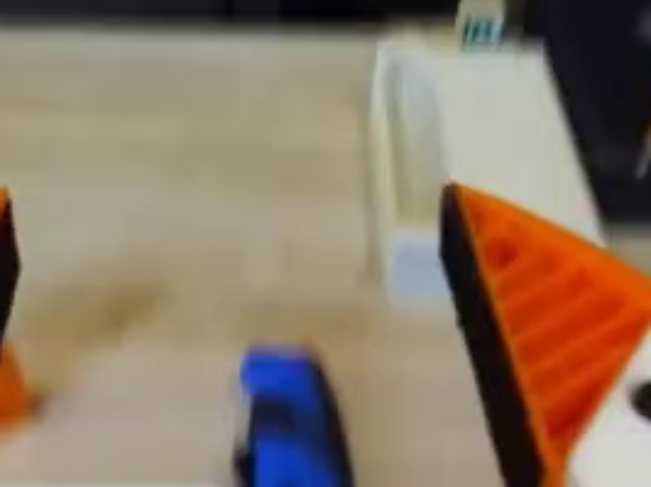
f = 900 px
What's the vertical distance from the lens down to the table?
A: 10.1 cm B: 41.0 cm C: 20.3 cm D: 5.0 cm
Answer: B: 41.0 cm
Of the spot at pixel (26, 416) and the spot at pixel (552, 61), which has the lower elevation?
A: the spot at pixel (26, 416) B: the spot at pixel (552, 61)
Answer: A: the spot at pixel (26, 416)
